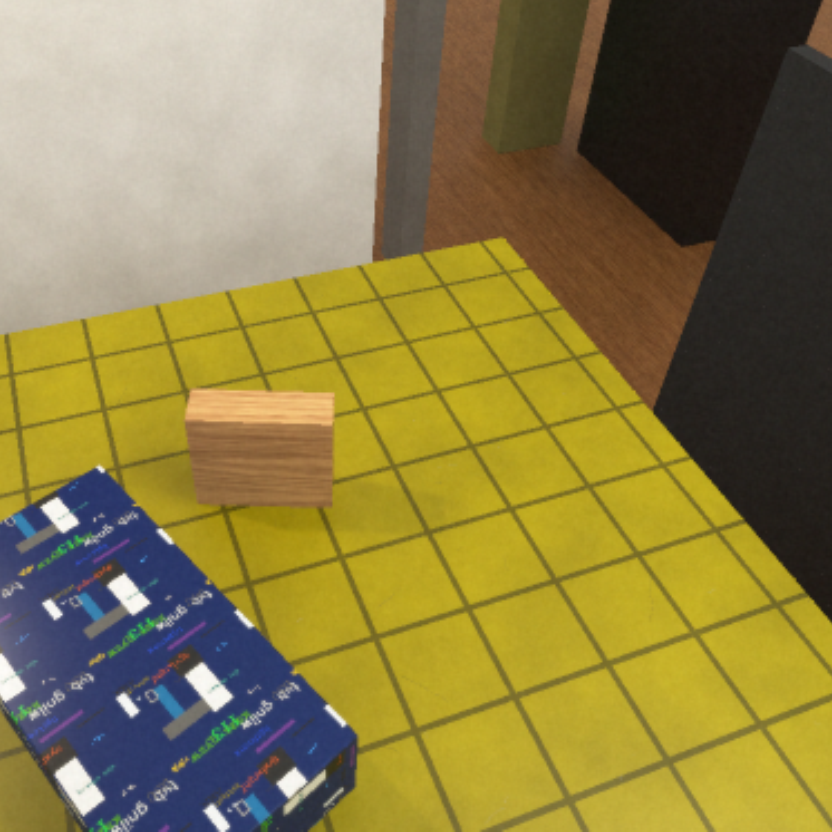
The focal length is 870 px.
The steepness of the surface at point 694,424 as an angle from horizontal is 90 degrees.
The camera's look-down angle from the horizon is 45 degrees.
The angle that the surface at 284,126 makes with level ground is 90 degrees.
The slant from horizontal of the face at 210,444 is 90 degrees.
